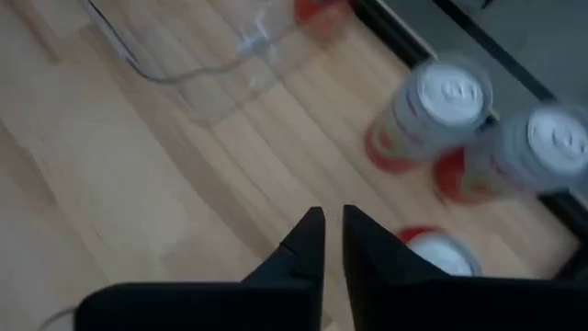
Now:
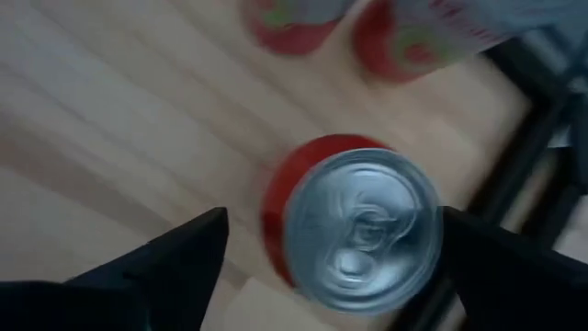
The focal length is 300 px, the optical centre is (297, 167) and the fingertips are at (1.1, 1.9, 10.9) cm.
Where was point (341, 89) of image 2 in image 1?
[422, 201]
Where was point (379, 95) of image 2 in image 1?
[451, 210]
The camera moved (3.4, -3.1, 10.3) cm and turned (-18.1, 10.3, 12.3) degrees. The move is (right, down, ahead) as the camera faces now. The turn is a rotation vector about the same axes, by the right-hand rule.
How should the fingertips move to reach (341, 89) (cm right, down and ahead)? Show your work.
Match in image 1: (422, 201)
Lens distortion: small
Without the rotation = (422, 201) rotated by (18.1, -10.3, -12.3) degrees = (359, 85)
Shift in x = 359 - 341 = 18 px
Pixels from centre = 359 - 297 = 62 px
Depth = (focal length * move right - pixels from centre * move ahead) / shift = (300 * 3.4 - 62 * 10.3) / 18 = (1020 - 638.6) / 18 = 381.4 / 18 = 21.2 cm
Right of the camera = (x - centre x) * depth / focal length = (341 - 297) * 21.2 / 300 = 3.1 cm
Down from the camera = (y - centre y) * depth / focal length = (89 - 167) * 21.2 / 300 = -5.5 cm
Offset = (right, down, depth) - fingertips = (3.1, -5.5, 21.2) - (1.1, 1.9, 10.9) = (2.0, -7.4, 10.3) cm
Between the fingers? no
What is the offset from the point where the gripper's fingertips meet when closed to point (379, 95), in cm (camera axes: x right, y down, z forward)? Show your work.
Match in image 1: (451, 210)
Lens distortion: small
Without the rotation = (451, 210) rotated by (18.1, -10.3, -12.3) degrees = (386, 88)
Shift in x = 386 - 379 = 7 px, too small to triangulate
Depth by eye ≈ 22.7 cm
Right of the camera = (x - centre x) * depth / focal length = (379 - 297) * 22.7 / 300 = 6.2 cm
Down from the camera = (y - centre y) * depth / focal length = (95 - 167) * 22.7 / 300 = -5.4 cm
Offset = (right, down, depth) - fingertips = (6.2, -5.4, 22.7) - (1.1, 1.9, 10.9) = (5.1, -7.3, 11.8) cm
Between the fingers? no
